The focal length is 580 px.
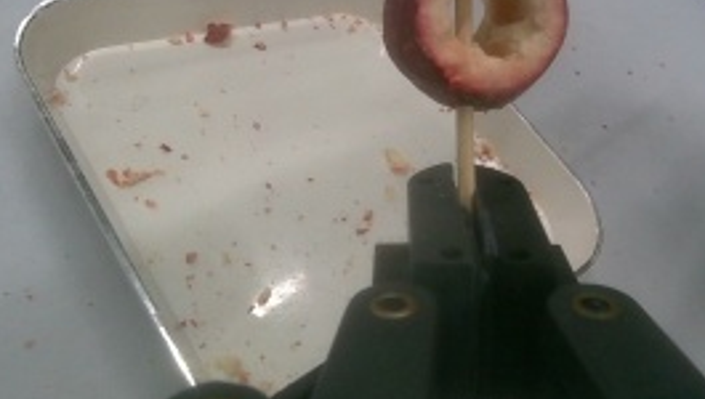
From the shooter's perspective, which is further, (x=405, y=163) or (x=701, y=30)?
(x=701, y=30)

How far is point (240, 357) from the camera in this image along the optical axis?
143 millimetres

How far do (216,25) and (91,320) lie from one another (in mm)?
110

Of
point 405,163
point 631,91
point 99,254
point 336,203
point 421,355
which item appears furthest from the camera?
point 631,91

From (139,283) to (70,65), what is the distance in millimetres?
83

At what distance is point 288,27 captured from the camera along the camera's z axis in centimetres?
22.1

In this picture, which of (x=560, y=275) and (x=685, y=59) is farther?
(x=685, y=59)

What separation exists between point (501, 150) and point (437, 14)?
0.510ft

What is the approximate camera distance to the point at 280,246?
0.165 meters

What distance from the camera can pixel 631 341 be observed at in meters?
0.060

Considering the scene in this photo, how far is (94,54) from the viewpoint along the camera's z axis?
18.1 cm

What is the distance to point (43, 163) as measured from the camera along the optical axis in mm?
158

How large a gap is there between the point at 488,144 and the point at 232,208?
0.106 meters

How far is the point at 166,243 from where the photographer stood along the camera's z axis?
154 mm

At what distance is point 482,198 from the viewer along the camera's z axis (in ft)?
0.305

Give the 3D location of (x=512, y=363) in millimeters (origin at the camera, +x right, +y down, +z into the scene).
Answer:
(21, 22, 76)

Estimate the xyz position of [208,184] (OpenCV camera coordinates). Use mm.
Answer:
(-41, -4, 168)
